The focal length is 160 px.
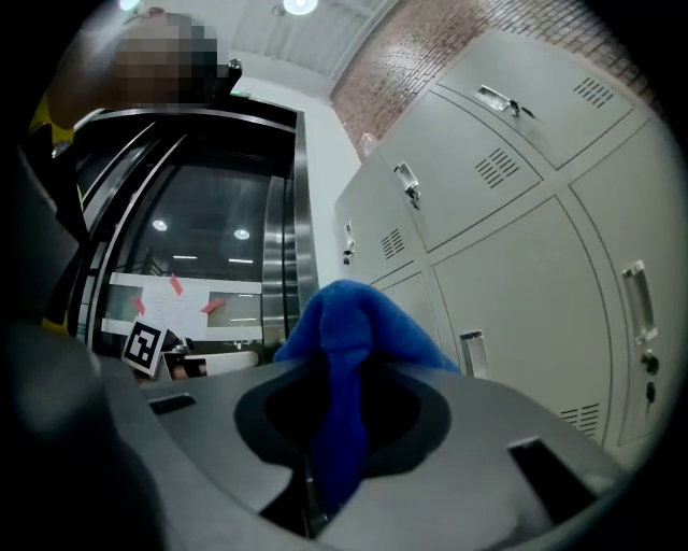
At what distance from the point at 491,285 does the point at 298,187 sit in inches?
30.56

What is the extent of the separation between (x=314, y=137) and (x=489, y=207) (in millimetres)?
1346

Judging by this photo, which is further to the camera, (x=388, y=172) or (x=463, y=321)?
(x=388, y=172)

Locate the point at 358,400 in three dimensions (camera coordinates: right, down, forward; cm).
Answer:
(0.8, 8.0, 8.7)

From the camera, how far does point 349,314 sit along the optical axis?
0.094 m

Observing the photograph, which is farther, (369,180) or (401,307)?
(369,180)

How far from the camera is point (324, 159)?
93.2 centimetres

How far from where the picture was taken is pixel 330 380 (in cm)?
8.7

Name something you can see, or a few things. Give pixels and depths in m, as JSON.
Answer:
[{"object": "blue cloth", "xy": [348, 354], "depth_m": 0.089}]

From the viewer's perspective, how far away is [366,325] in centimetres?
9.5

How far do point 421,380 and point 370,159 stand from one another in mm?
632

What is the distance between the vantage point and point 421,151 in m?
0.326

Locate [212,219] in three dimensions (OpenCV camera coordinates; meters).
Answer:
(-0.639, -0.265, 0.633)

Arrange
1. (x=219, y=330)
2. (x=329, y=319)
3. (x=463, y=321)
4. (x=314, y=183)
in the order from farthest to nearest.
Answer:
(x=314, y=183), (x=219, y=330), (x=463, y=321), (x=329, y=319)

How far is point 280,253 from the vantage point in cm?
74.8

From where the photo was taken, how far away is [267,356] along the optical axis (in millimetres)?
554

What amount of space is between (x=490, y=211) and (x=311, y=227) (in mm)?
569

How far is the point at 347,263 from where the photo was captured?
1.811 feet
